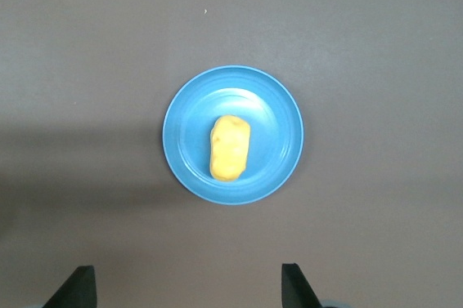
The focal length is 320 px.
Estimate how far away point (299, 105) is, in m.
0.453
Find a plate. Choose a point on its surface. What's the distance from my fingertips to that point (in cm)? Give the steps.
Where the fingertips would meet: at (188, 270), depth ≈ 16.4 cm
Plate: at (244, 92), depth ≈ 44.7 cm
Ahead = object depth - fingertip depth = 44.7 - 16.4 = 28.3 cm
Right of the fingertips ≈ 6.1 cm
Down from the fingertips ≈ -14.9 cm
Distance = √(ahead² + right² + down²) = √(28.3² + 6.1² + (-14.9)²) = 32.6 cm
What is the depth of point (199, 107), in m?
0.454
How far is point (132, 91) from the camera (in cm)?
45.8
